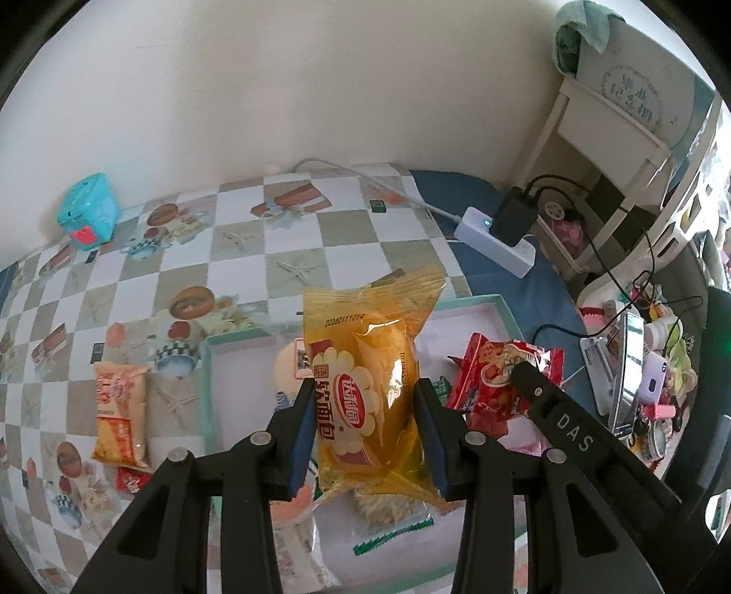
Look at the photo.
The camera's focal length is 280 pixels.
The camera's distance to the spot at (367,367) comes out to 10.1 cm.
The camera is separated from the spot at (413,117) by 34.2 cm.
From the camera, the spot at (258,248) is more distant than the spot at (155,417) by 10.7 cm.
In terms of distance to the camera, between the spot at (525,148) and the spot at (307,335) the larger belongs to the spot at (525,148).
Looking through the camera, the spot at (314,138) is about 33.7 cm away.
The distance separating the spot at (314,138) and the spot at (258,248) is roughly 18.6 cm.
